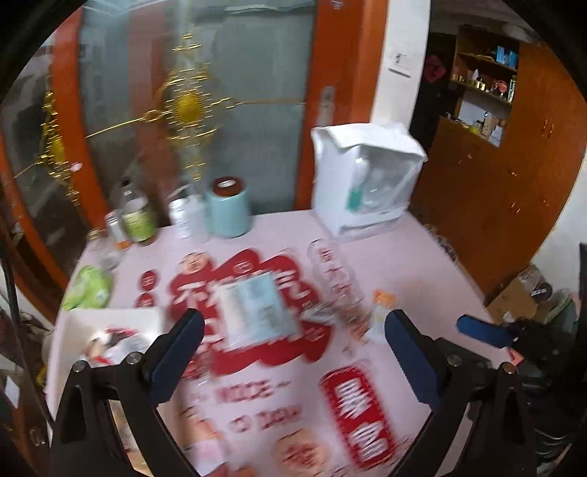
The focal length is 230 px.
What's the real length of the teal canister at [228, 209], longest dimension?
0.16 meters.
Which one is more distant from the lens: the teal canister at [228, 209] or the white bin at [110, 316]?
The teal canister.
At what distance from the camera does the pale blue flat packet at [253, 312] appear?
0.41 meters.
